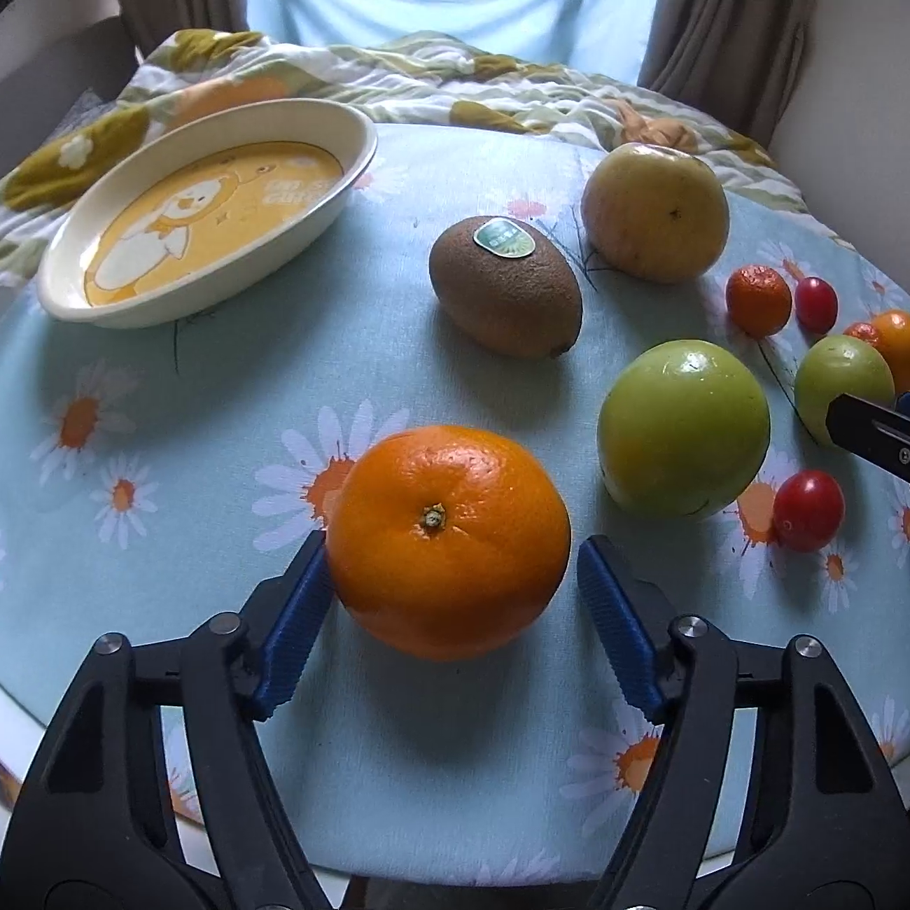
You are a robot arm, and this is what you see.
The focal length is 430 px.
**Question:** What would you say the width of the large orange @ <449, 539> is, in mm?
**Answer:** About 54 mm, judging by the image.

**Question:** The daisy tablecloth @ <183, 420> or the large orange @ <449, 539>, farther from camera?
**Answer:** The daisy tablecloth is further.

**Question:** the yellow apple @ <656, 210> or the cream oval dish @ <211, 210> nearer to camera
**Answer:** Pretty sure it's the yellow apple.

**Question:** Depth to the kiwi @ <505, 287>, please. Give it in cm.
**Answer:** It's about 13.4 cm away.

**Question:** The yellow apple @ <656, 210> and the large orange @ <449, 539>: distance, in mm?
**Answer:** Roughly 151 mm in a straight line.

